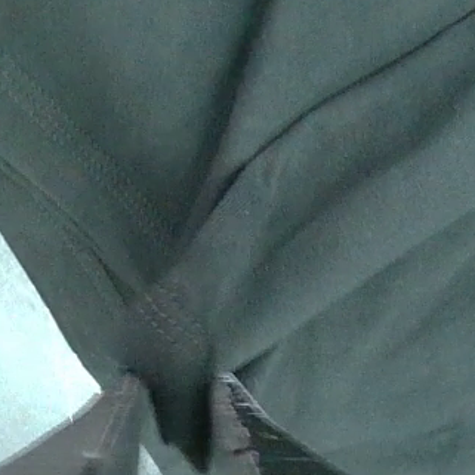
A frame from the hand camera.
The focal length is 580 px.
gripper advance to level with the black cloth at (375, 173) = 5 centimetres
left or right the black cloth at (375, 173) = Right
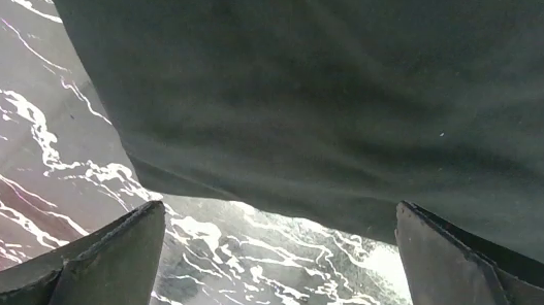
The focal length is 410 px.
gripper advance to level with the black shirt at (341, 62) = 4 centimetres
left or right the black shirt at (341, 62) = Right
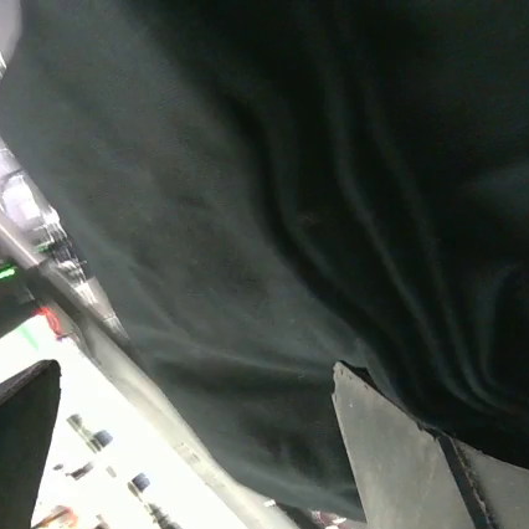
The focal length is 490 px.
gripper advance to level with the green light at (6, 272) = 24 centimetres
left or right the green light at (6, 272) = Left
